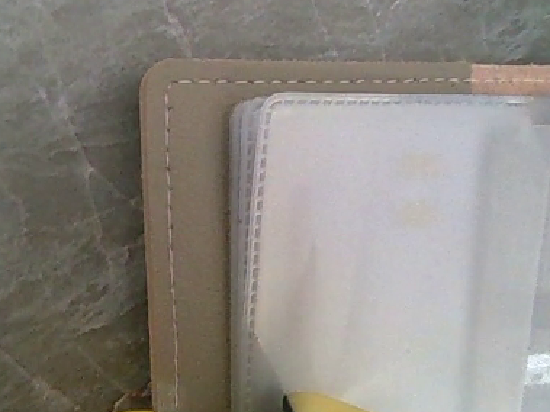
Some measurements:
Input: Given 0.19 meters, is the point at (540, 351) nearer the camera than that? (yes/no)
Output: yes
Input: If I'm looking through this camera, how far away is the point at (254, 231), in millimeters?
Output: 87 millimeters, roughly.
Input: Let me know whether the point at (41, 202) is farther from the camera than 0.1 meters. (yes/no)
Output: no
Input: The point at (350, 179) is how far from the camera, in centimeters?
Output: That's 9.1 centimeters.
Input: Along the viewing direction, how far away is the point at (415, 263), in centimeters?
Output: 9.8 centimeters, roughly.
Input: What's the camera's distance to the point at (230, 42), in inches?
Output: About 3.7 inches.
